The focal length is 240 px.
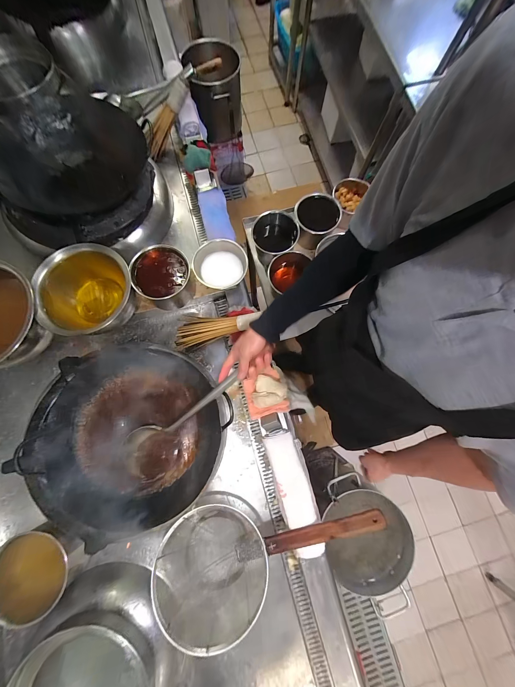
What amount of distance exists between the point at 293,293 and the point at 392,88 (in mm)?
1644

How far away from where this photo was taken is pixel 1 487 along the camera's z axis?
0.703 m

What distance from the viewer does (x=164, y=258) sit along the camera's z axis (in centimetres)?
71.2

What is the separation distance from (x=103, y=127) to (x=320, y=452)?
1.686 meters

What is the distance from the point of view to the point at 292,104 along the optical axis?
1760mm

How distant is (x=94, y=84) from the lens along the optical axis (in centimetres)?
121.5

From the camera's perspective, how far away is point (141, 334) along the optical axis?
2.668 ft

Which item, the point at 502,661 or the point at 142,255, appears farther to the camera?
the point at 502,661

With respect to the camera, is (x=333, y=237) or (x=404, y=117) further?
(x=404, y=117)

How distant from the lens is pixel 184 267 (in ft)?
2.283

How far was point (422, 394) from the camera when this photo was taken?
0.307m

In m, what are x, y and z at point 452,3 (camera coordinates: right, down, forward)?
(0.867, -1.510, 1.049)

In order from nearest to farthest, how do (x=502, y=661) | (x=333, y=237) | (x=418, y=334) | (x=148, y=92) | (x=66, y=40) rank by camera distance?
(x=418, y=334)
(x=333, y=237)
(x=148, y=92)
(x=66, y=40)
(x=502, y=661)

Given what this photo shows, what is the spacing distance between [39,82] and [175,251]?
96.9cm

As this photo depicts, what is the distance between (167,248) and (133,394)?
0.436 metres

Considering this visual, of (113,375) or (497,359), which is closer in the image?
(497,359)

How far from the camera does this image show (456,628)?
1268 mm

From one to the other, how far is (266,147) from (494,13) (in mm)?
1316

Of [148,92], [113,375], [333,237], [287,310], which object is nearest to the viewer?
[287,310]

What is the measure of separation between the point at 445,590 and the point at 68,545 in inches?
70.43

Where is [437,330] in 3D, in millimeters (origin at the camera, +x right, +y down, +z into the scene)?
(194, -14, 254)

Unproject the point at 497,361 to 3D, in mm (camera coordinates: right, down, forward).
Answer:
(216, 16, 213)

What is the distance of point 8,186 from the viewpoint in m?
0.707
